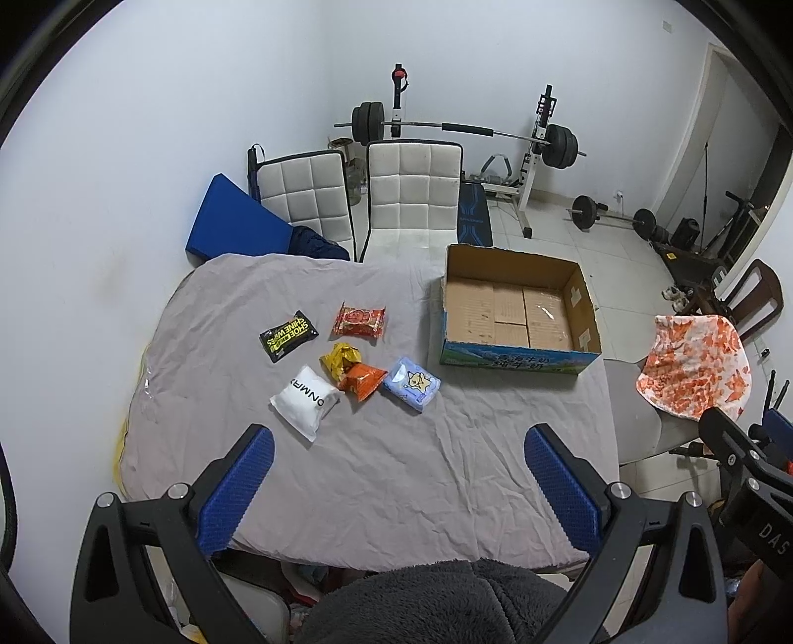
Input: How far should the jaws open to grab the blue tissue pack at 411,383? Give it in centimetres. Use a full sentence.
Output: The real width of the blue tissue pack at 411,383 is roughly 9.2 cm.
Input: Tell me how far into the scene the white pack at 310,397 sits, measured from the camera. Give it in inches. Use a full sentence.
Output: The camera is separated from the white pack at 310,397 by 20.2 in.
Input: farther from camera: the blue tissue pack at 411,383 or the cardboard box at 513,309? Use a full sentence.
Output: Seen from the camera, of the blue tissue pack at 411,383 and the cardboard box at 513,309 the further one is the cardboard box.
